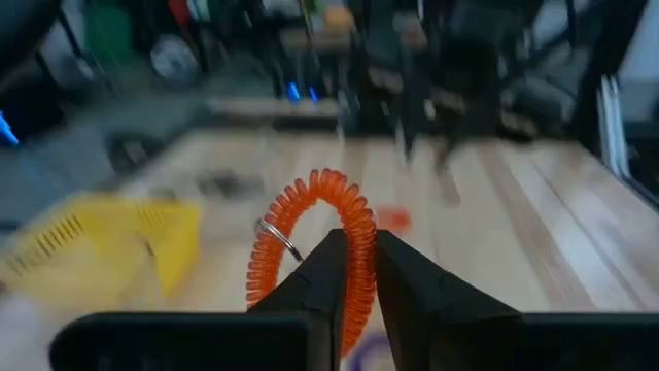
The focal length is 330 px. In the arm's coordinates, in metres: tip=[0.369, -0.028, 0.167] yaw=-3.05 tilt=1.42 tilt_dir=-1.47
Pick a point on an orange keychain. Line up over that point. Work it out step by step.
Orange keychain: pixel (359, 242)
Going straight down, the gripper lands at: (362, 246)
Gap right in the picture ≈ -0.002 m
Gap up in the picture ≈ -0.006 m
Picture right, in the arm's axes = (cos(yaw), sin(yaw)) = (cos(-3.05), sin(-3.05)) = (-0.996, -0.091)
Picture up, in the arm's axes = (-sin(yaw), cos(yaw)) = (0.091, -0.996)
Move = gap right * picture right + gap up * picture up = -0.002 * (-0.996, -0.091) + (-0.006) * (0.091, -0.996) = (0.001, 0.006) m
Target = tip + move = (0.369, -0.028) + (0.001, 0.006) = (0.370, -0.022) m
Distance to move = sqrt(0.001^2 + 0.006^2) = 0.006 m
Lined up already (within 0.02 m)? 0.006 < 0.02, so yes
